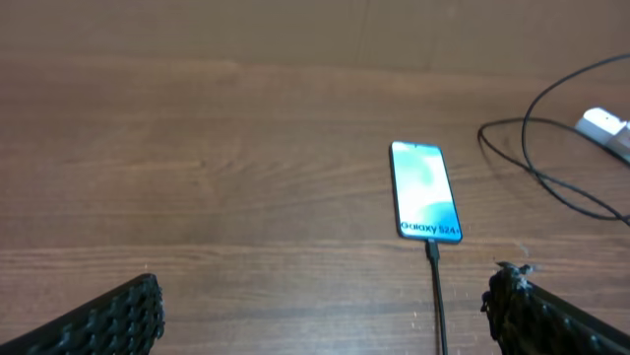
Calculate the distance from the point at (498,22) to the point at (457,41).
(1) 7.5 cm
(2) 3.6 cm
1
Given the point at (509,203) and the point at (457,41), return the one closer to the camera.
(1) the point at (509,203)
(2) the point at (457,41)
1
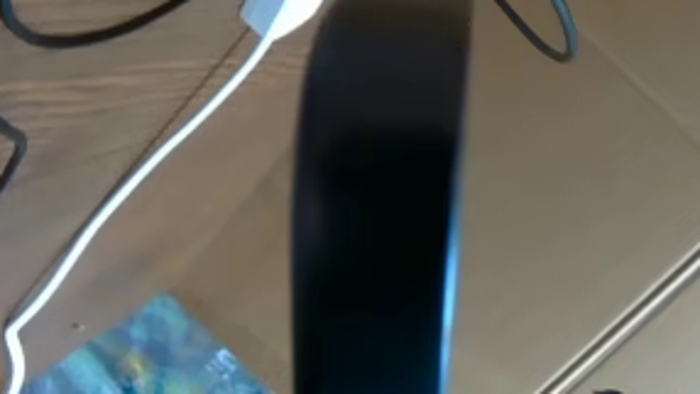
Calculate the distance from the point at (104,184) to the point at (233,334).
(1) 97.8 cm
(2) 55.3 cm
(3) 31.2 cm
2
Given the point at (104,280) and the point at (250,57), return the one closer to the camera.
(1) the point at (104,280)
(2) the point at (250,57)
2
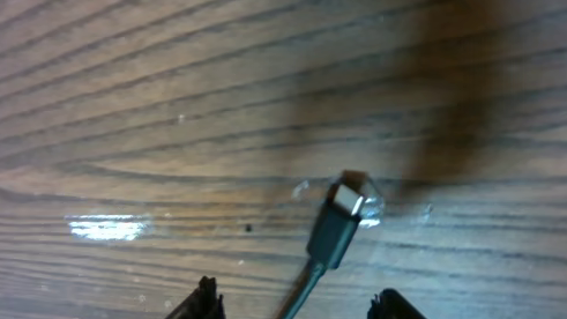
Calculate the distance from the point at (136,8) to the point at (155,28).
0.7 cm
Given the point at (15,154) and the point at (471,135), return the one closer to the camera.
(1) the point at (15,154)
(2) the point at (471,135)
2
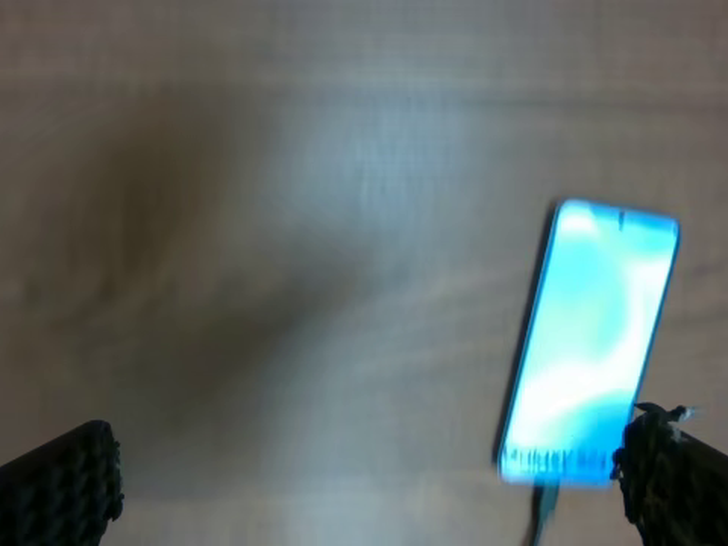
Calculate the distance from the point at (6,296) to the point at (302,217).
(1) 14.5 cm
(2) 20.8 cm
1
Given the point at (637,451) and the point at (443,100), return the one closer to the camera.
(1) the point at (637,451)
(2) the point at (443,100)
1
